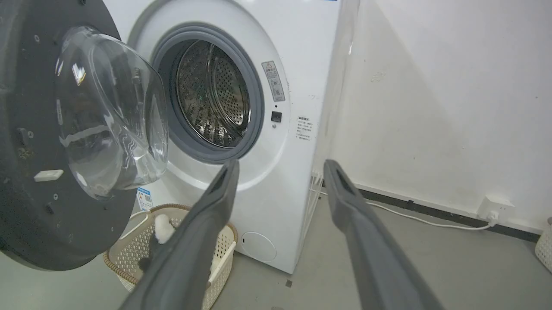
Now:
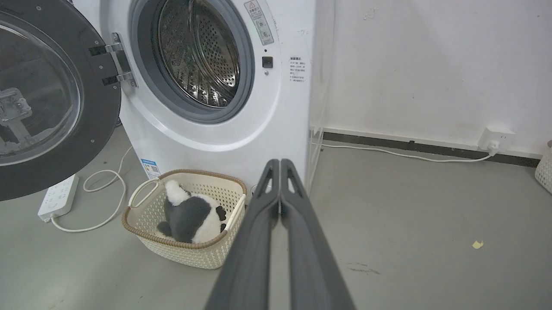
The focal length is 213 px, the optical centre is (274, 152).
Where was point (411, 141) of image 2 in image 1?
[410, 201]
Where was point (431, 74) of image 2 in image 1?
[432, 139]
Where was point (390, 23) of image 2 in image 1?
[395, 87]
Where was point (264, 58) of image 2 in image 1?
[273, 113]
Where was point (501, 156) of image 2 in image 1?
[501, 227]
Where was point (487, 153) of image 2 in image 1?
[486, 222]
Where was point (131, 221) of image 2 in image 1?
[113, 254]
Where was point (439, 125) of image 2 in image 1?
[438, 188]
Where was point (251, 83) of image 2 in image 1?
[258, 132]
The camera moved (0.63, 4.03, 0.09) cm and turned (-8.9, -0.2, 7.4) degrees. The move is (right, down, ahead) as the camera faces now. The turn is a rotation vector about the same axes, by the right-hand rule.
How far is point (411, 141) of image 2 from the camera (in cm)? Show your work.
Match in image 1: (410, 201)
Lens distortion: small
With the camera's turn undone = (410, 201) rotated by (8.9, 0.2, -7.4) degrees = (412, 150)
Shift in y = 150 - 141 = 9 px, too small to triangulate
Depth ≈ 94.3 cm
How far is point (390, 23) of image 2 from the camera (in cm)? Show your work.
Match in image 1: (395, 87)
Lens distortion: small
With the camera's turn undone = (395, 87) rotated by (8.9, 0.2, -7.4) degrees = (392, 32)
Shift in y = 32 - 23 = 9 px, too small to triangulate
Depth ≈ 74.4 cm
